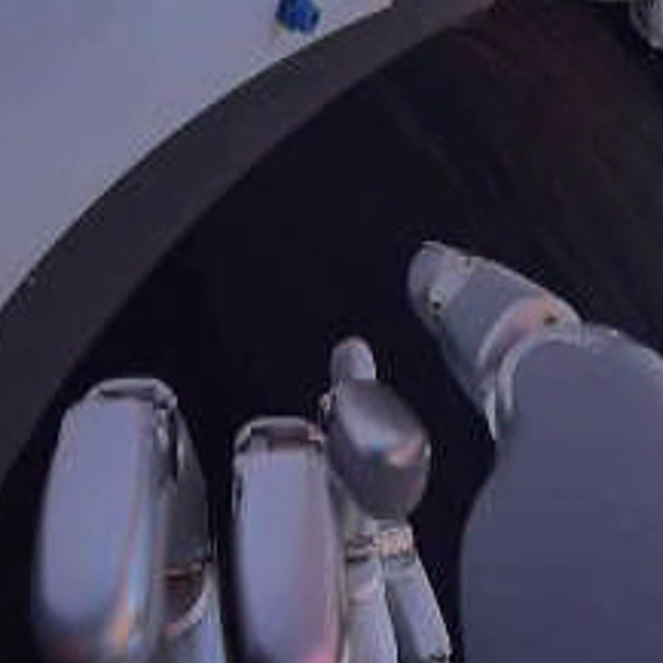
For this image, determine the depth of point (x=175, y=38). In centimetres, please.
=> Around 19.2 centimetres
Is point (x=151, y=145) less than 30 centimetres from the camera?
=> Yes
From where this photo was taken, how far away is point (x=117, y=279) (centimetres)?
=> Around 27.5 centimetres
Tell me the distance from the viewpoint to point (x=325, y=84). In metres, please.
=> Around 0.391 metres
